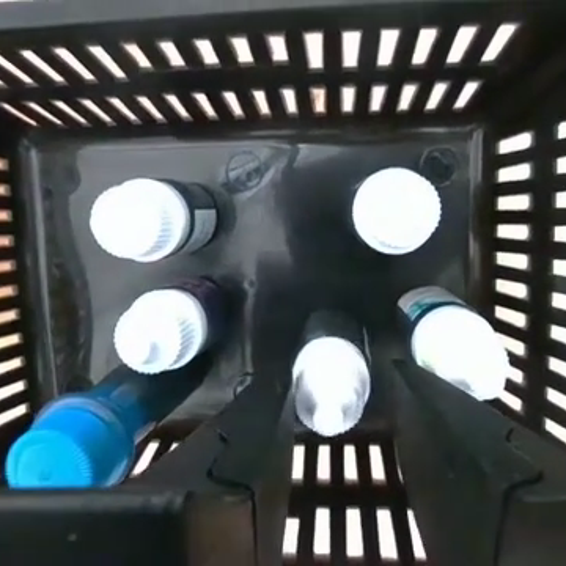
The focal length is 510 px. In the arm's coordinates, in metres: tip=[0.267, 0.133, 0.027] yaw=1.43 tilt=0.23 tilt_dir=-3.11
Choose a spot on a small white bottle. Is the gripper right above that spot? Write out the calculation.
Small white bottle: at (153, 219)
Spot straight below the gripper: (339, 377)
Error right in the picture ≈ -0.040 m
Error up in the picture ≈ 0.034 m
Picture right, in the arm's axes = (cos(yaw), sin(yaw)) = (cos(1.43), sin(1.43)) = (0.140, 0.990)
Picture up, in the arm's axes = (-sin(yaw), cos(yaw)) = (-0.990, 0.140)
Move = error right × picture right + error up × picture up = -0.040 × (0.140, 0.990) + 0.034 × (-0.990, 0.140) = (-0.039, -0.035) m
Target = tip + move = (0.267, 0.133) + (-0.039, -0.035) = (0.228, 0.098) m
Distance to move = √((-0.039)² + (-0.035)²) = 0.052 m
Lined up (within 0.02 m)? 0.052 ≥ 0.02, so no
